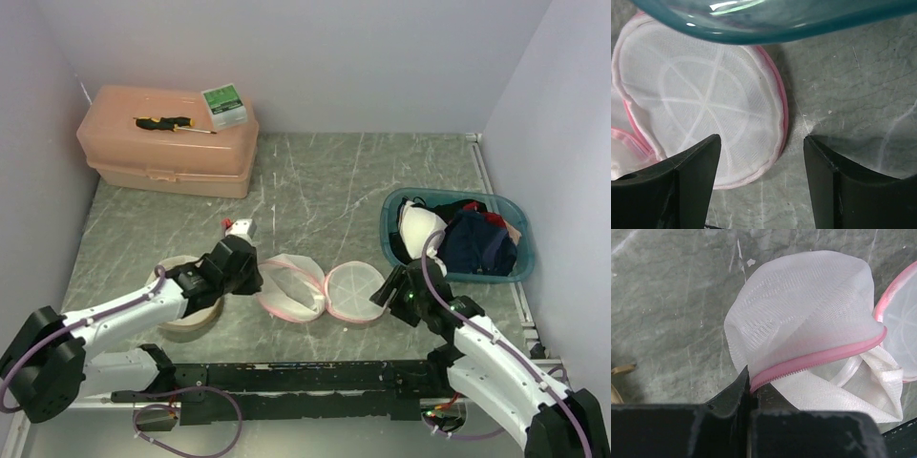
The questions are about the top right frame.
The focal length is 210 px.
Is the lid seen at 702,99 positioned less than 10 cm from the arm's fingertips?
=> Yep.
